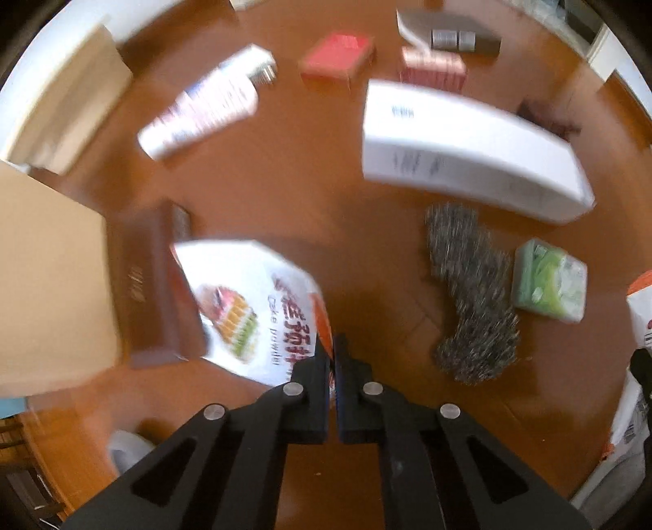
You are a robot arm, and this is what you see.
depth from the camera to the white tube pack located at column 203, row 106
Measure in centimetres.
approximately 19.7 centimetres
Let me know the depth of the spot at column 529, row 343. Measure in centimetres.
approximately 14.4 centimetres
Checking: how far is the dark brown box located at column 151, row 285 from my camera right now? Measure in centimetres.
approximately 16.5 centimetres
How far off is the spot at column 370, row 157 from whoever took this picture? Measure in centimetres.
approximately 14.6 centimetres
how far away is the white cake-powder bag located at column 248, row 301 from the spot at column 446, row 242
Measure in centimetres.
approximately 12.8 centimetres
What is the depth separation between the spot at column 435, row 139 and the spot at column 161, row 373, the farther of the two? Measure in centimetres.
approximately 6.4 centimetres
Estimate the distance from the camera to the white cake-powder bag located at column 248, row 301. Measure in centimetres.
approximately 13.3 centimetres
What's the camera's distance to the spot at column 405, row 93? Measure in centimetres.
approximately 12.5 centimetres
